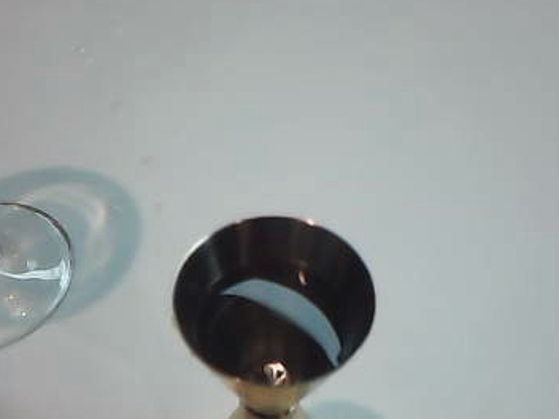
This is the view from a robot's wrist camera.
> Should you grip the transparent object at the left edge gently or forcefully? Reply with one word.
Gently
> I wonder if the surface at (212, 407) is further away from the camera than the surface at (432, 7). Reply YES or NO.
NO
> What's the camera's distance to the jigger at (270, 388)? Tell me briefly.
Measured from the camera, the jigger at (270, 388) is 151 mm away.
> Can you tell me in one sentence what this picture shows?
A gold-toned metal jigger with a dark, shiny interior stands on a pale surface, with part of a clear, round-rimmed glass object and its shadow to the left.
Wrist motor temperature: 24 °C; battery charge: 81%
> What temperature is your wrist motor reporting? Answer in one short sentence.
My wrist motor is reporting 24 °C.
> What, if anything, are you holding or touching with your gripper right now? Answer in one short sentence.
I can't see my gripper in this view, and nothing appears to be held.
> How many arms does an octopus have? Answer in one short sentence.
An octopus has eight arms.
